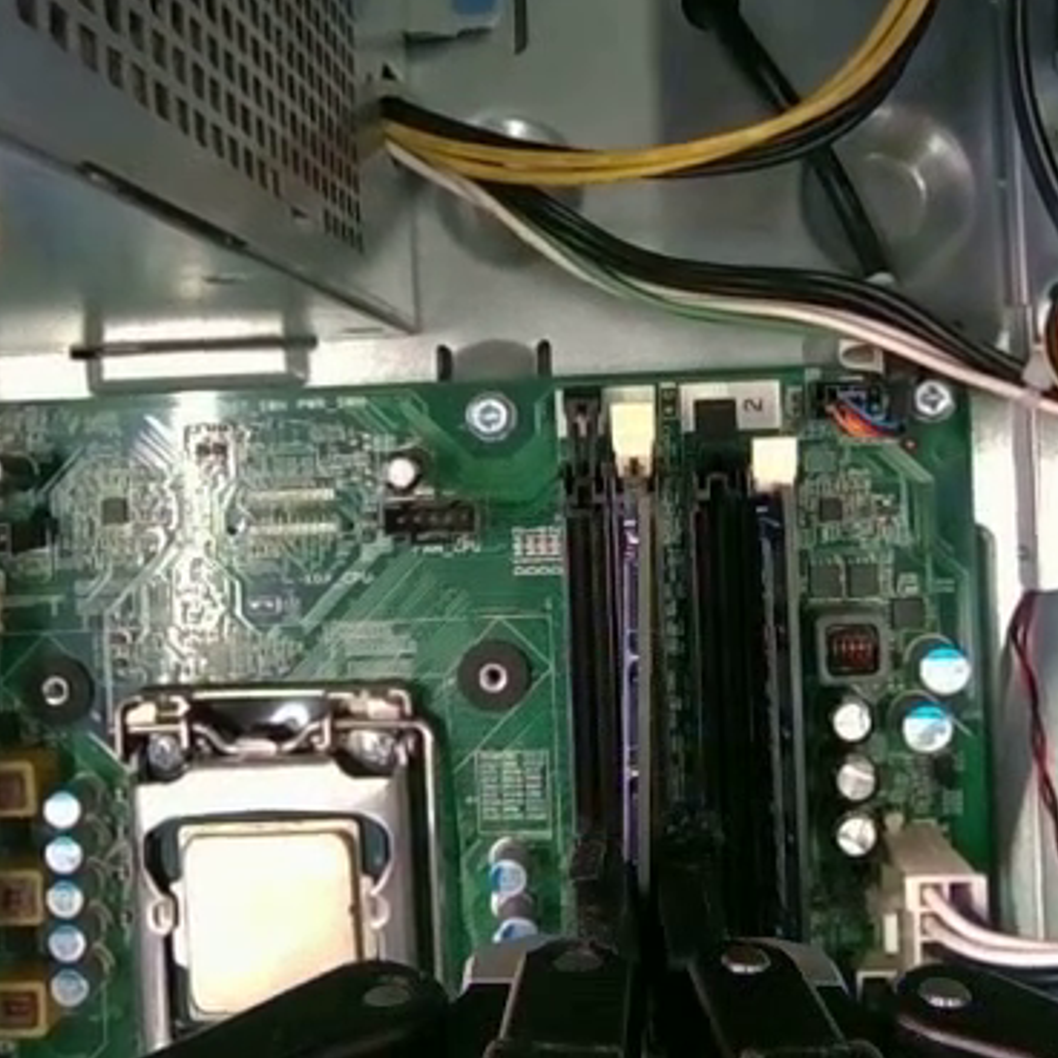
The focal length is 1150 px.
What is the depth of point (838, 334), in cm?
18.7
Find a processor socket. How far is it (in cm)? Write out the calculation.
Location: (280, 800)
Edges: (136, 869), (433, 842)
Size in the image = √((433 − 136)² + (869 − 842)²) = 298 px
Real size ≈ 4.9 cm
Distance from the camera = focal length × real size / size in the image = 1150 × 4.9 / 298 = 18.9 cm
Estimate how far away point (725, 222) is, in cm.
19.6
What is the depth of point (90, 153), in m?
0.078
